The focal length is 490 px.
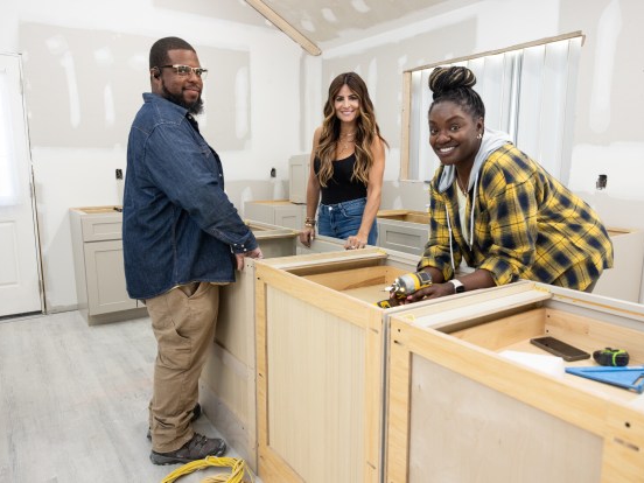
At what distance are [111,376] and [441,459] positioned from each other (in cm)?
223

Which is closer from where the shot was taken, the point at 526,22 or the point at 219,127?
the point at 526,22

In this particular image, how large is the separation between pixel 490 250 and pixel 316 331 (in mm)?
534

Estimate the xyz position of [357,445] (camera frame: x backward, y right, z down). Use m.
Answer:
(-1.22, 0.09, 0.51)

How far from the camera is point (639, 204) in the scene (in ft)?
8.54

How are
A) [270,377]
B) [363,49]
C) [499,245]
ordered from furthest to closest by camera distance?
1. [363,49]
2. [270,377]
3. [499,245]

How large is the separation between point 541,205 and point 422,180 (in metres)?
2.60

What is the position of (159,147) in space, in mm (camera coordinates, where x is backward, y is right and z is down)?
(-1608, -528, -305)

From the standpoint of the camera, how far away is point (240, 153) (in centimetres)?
457

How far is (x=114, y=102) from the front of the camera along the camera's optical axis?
3.92 m

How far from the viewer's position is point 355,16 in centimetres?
403

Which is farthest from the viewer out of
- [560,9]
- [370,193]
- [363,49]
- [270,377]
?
[363,49]

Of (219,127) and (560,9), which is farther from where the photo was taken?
(219,127)

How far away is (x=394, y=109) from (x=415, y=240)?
1382mm

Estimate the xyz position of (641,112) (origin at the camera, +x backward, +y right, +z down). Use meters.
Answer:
(-2.54, 1.69, -0.68)

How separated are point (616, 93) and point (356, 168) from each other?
1599 millimetres

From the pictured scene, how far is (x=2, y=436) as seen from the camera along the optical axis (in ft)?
6.92

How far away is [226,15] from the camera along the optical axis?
14.1 feet

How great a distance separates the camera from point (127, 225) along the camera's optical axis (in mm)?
1764

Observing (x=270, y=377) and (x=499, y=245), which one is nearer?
(x=499, y=245)

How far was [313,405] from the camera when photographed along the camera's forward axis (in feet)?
4.56

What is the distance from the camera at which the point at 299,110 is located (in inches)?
191

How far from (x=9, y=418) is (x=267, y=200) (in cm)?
292
